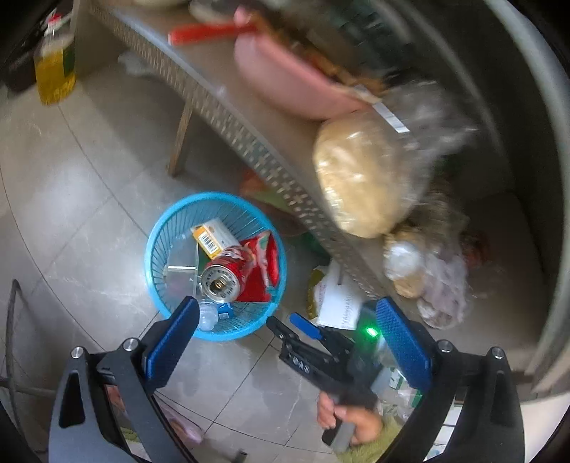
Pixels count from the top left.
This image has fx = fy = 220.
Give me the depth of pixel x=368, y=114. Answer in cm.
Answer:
~23.9 centimetres.
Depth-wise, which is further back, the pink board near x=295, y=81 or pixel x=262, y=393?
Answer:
Pixel x=262, y=393.
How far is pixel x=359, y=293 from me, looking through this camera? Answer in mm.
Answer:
~544 millimetres.
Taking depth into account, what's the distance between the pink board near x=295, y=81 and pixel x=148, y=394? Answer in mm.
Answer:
~300 millimetres.
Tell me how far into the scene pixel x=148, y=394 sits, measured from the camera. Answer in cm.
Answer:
~4.5 centimetres.
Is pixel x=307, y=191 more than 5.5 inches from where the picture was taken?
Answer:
Yes.
